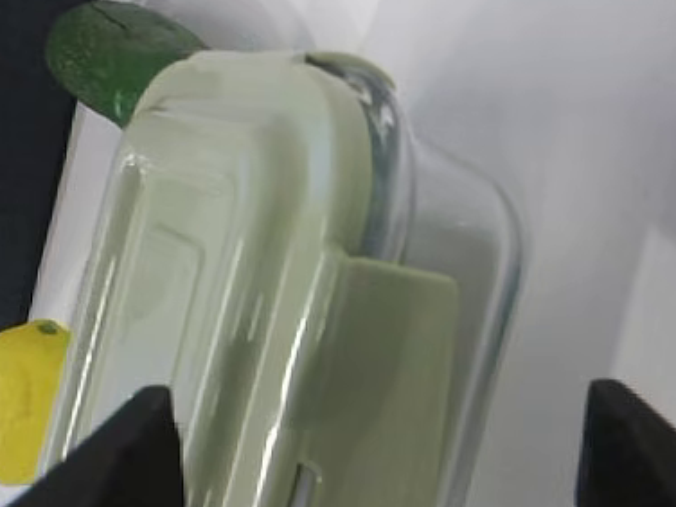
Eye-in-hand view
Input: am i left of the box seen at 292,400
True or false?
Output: false
